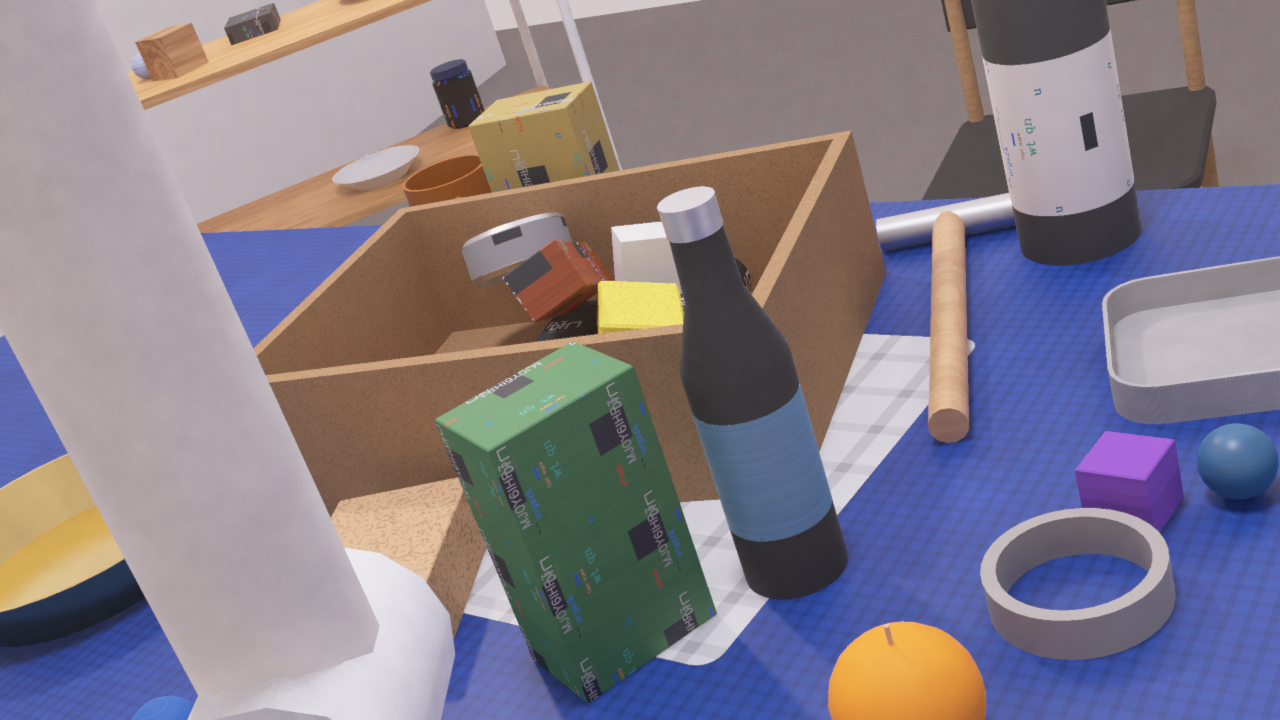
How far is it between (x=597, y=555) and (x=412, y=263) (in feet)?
1.77

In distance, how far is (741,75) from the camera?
198.36 inches

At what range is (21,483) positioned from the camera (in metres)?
1.17

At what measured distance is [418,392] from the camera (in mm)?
953

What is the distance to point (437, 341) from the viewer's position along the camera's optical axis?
126.4cm

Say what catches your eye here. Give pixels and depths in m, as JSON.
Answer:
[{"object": "box", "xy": [556, 279], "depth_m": 0.962}, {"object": "cube", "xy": [1132, 477], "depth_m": 0.750}]

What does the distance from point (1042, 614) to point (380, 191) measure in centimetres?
166.0

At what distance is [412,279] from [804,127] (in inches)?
128.23

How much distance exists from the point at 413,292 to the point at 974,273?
1.523ft

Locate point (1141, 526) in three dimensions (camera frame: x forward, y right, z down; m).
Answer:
(0.736, 0.252, 0.084)

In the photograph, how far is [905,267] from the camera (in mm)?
1141

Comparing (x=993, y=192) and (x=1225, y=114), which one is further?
(x=1225, y=114)

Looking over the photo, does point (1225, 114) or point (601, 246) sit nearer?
point (601, 246)

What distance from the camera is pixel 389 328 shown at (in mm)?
1199

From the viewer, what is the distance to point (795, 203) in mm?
1123

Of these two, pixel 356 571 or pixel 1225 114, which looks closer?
pixel 356 571

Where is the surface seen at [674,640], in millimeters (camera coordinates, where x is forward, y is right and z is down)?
(803, 19, 154)

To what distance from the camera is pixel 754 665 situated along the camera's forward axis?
768 mm
